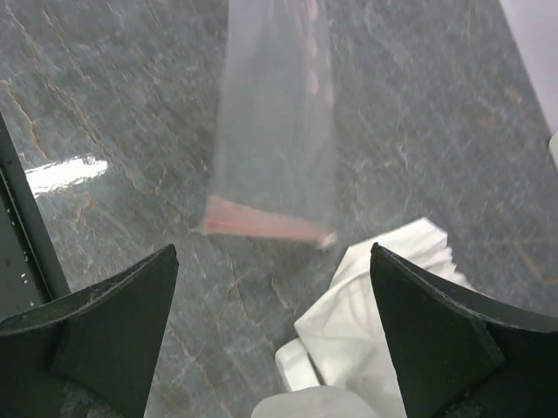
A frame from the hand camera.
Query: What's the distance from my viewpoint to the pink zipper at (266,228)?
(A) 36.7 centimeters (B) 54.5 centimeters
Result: (A)
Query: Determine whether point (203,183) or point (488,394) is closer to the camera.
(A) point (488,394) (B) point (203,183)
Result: (A)
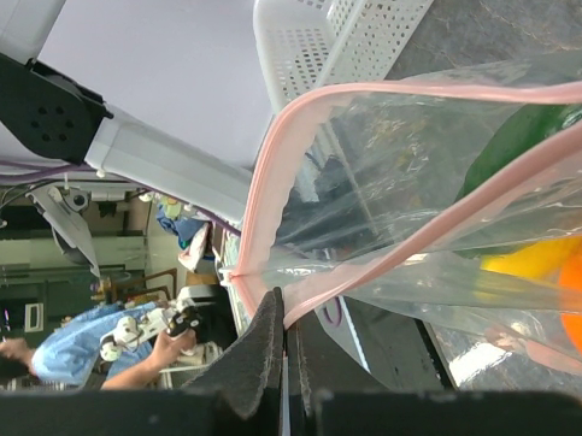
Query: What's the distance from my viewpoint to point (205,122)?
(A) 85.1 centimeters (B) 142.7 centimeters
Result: (A)
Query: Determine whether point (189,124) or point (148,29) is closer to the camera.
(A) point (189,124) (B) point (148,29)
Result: (B)
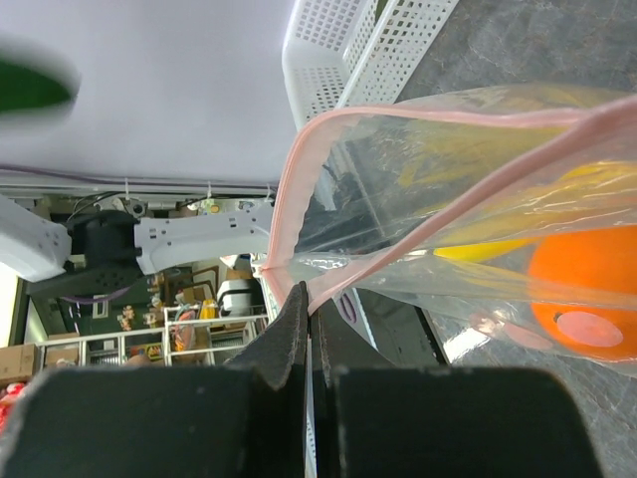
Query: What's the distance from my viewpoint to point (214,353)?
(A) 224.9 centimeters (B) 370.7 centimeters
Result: (B)
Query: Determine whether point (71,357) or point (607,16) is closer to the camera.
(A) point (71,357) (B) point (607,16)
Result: (B)
